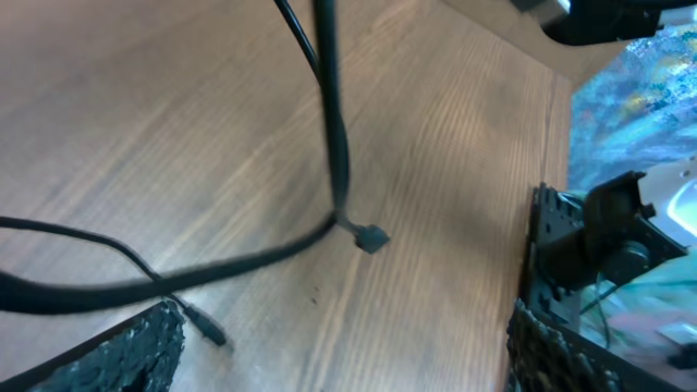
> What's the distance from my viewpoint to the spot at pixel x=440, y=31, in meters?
Approx. 0.712 m.
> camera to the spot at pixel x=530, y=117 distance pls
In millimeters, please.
Approx. 657 mm.
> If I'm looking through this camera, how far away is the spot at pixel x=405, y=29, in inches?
Approx. 26.5 in.
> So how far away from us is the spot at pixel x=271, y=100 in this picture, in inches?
Approx. 18.6 in.
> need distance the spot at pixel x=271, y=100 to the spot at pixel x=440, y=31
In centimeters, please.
Approx. 42.8 cm.
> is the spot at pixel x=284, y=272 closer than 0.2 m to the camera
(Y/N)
N.
